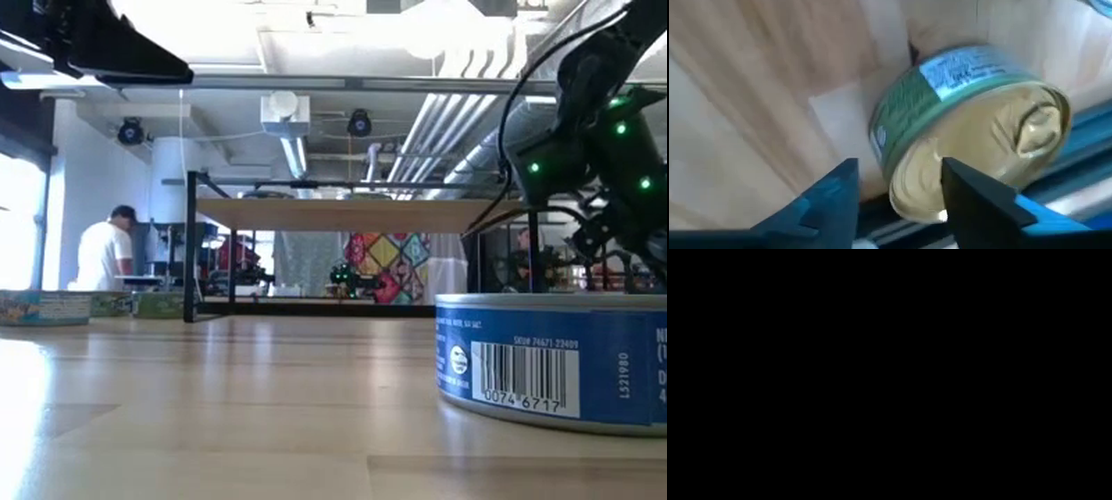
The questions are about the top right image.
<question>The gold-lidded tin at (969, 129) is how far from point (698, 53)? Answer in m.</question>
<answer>0.103</answer>
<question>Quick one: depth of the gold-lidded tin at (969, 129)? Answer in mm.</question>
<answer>120</answer>
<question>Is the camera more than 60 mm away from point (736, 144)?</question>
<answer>yes</answer>
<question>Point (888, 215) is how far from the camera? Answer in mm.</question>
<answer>178</answer>
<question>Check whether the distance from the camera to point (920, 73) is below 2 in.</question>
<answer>no</answer>
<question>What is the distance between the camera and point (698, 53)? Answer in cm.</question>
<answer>9.3</answer>
